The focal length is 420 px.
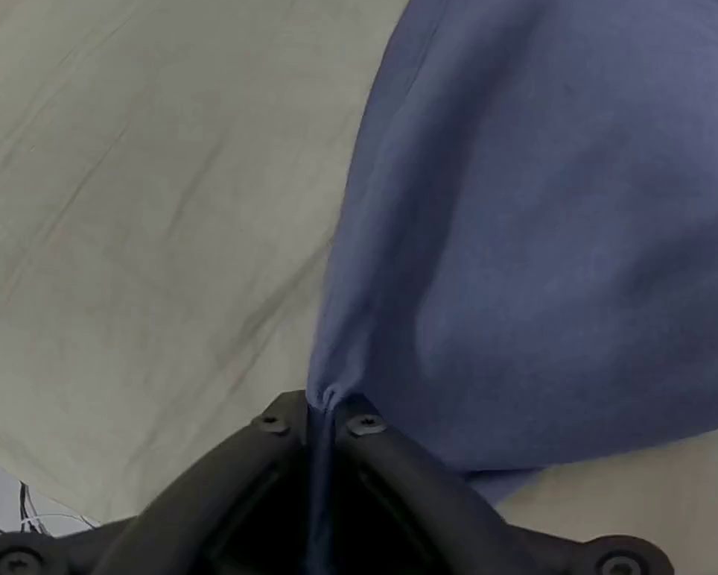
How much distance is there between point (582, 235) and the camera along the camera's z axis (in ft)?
0.463

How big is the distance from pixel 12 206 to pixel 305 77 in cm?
15.6

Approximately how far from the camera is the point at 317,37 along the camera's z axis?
0.179 m

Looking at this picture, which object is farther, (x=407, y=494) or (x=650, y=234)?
(x=650, y=234)

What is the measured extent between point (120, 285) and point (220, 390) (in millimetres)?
56

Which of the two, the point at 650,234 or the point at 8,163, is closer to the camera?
the point at 650,234

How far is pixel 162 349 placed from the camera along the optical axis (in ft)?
0.457

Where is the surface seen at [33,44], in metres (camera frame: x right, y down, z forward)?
(-0.221, -0.156, 0.194)

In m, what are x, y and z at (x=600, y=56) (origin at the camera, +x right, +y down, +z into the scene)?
(0.119, -0.103, 0.160)

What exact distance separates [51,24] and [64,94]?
0.096 m

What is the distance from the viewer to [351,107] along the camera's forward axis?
16.6 cm

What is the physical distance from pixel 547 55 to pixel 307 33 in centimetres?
11.7

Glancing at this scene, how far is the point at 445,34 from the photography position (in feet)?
0.546

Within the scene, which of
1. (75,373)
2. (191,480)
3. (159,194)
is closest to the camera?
(191,480)

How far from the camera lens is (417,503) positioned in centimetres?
7.0

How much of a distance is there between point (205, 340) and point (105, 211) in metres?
0.072

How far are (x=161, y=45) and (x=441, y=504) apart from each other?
0.234m

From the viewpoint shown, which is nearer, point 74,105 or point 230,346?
point 230,346

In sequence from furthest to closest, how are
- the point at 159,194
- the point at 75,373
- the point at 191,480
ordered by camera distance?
the point at 159,194 > the point at 75,373 > the point at 191,480

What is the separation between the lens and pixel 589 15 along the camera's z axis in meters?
0.167

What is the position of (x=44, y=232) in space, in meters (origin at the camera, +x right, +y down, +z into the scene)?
(-0.137, -0.019, 0.149)

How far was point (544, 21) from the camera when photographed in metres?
0.169

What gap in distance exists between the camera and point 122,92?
0.173 m
